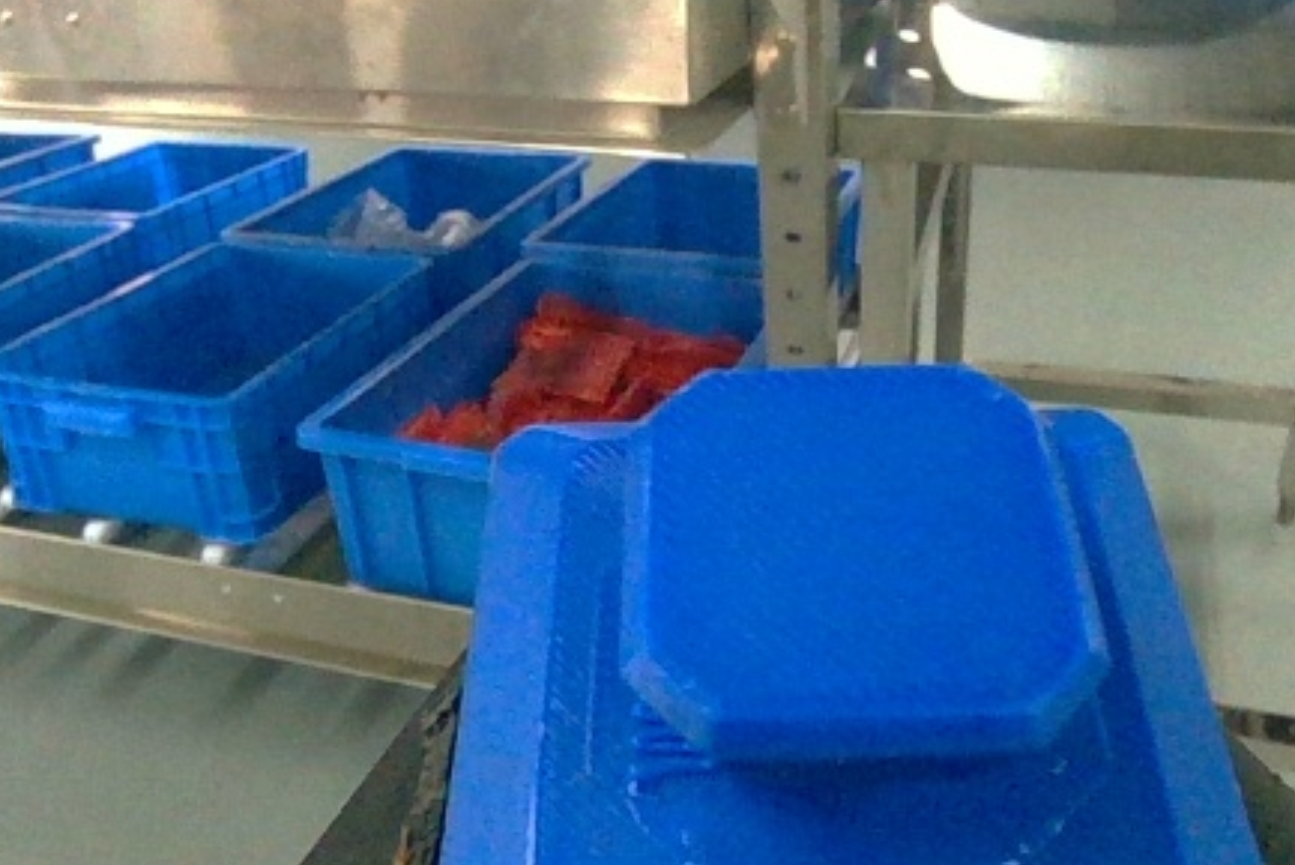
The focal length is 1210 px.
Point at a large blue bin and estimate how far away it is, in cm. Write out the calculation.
Position in the image: (829, 824)
Edge pixels: (459, 737), (1221, 737)
Apparent span = 1221 − 459 = 762 px
Physical span ≈ 4.4 cm
Depth = focal length × physical span / apparent span = 1210 × 4.4 / 762 = 7.0 cm
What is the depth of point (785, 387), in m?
0.077
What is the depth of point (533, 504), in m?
0.079
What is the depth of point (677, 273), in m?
1.402
